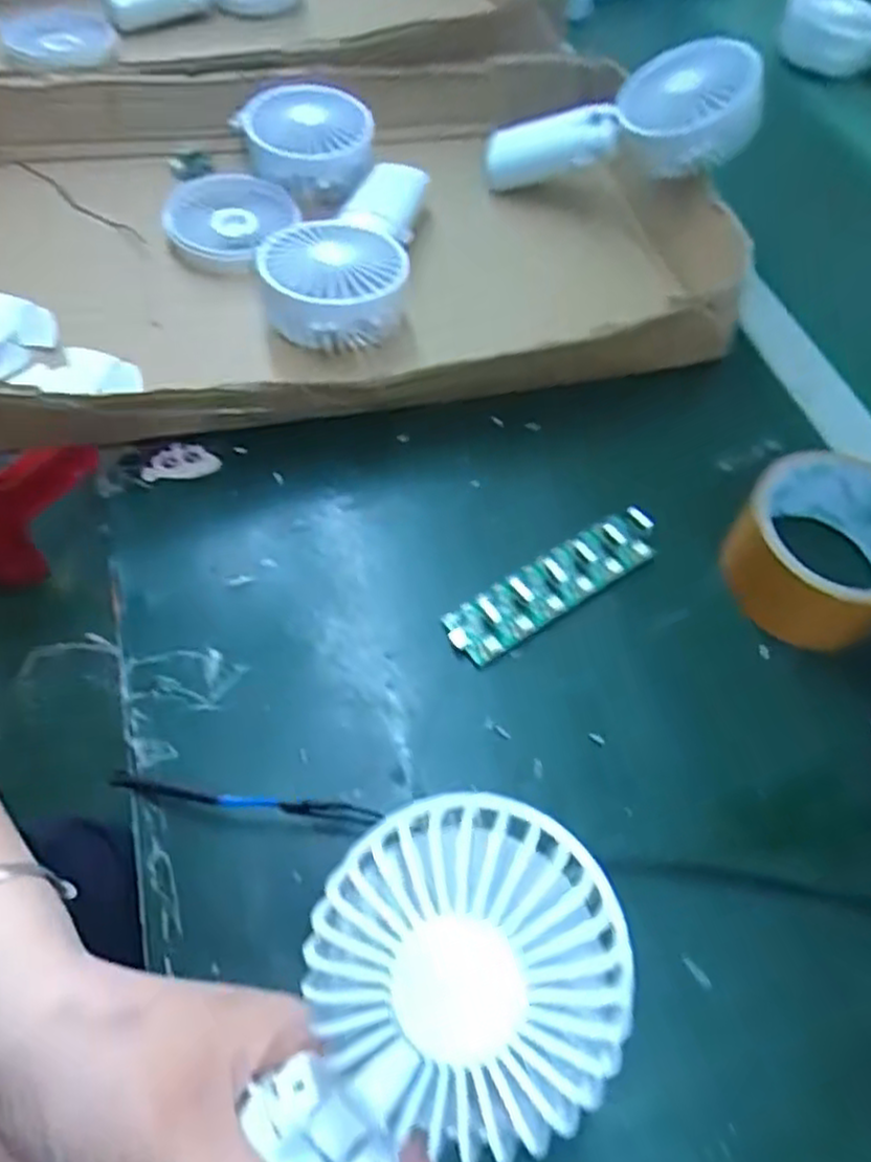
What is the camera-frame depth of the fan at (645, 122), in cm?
53.8
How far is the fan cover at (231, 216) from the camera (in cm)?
53.3
